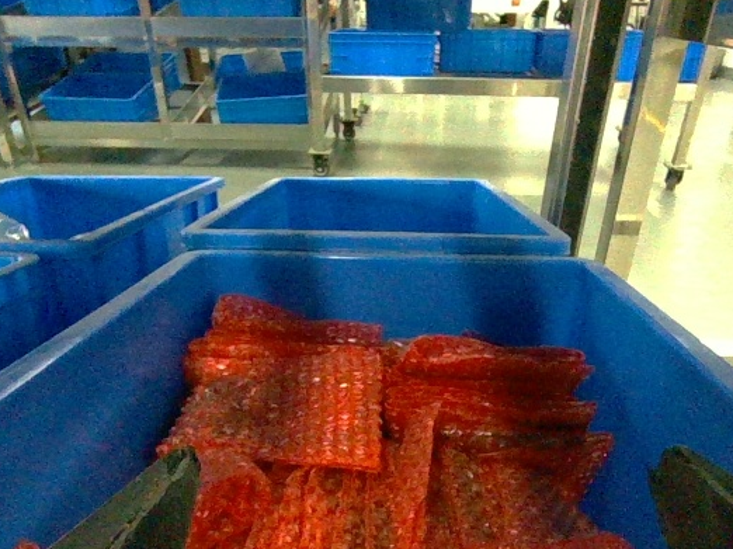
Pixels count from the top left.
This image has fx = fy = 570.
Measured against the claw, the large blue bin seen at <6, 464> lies left.
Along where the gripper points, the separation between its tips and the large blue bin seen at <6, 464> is 4.1 in.
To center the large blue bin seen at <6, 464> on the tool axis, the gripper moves 6.6 in left and 3.9 in down.
